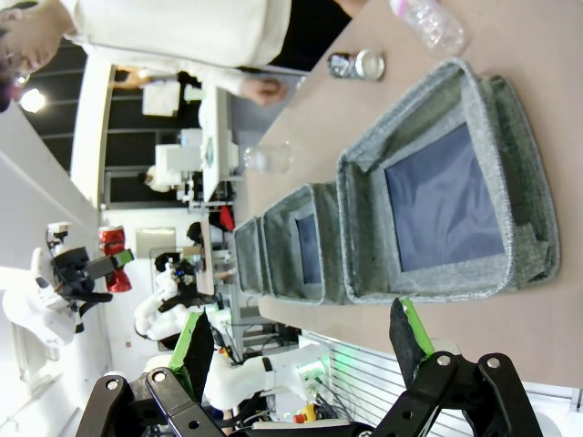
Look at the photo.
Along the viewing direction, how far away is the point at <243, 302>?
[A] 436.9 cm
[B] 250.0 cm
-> B
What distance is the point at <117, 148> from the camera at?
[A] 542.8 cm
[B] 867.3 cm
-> A
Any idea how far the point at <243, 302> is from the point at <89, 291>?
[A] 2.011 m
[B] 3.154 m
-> A
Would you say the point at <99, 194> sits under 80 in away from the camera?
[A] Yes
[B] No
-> B
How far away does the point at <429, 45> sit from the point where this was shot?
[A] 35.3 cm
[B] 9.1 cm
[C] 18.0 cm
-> A
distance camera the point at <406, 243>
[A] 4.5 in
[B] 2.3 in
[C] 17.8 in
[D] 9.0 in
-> C
